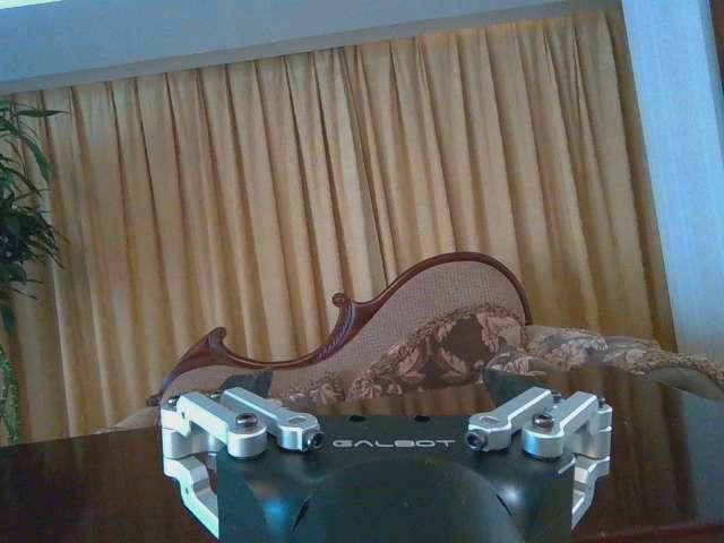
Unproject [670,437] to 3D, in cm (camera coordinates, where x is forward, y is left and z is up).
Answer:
(47.2, -33.7, -17.6)

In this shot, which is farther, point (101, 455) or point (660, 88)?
point (660, 88)

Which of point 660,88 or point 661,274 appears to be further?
point 661,274

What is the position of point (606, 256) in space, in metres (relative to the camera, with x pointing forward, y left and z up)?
(2.501, -1.420, 0.101)

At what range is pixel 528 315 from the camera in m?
1.903

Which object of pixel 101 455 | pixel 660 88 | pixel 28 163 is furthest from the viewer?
pixel 28 163

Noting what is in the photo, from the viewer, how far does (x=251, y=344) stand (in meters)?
2.474

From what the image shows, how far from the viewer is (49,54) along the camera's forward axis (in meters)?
2.081

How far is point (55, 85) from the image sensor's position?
2.482 meters

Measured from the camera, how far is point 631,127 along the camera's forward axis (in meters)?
2.464

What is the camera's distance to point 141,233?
98.08 inches

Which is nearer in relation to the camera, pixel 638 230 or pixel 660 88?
pixel 660 88

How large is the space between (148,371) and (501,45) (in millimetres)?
2741

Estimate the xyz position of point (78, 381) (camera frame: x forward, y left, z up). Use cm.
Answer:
(245.2, 155.5, -60.3)

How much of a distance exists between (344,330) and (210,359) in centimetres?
59.5

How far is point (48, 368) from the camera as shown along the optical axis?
8.029 feet

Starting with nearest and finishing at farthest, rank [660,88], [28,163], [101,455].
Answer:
[101,455]
[660,88]
[28,163]

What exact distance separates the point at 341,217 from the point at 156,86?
129.9cm

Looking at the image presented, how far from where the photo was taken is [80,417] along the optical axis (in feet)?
8.026

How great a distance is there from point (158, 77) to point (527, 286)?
2402 millimetres

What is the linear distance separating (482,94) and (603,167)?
80.8 centimetres

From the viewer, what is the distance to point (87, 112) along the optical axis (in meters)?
2.505

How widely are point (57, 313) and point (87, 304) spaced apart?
0.172 metres
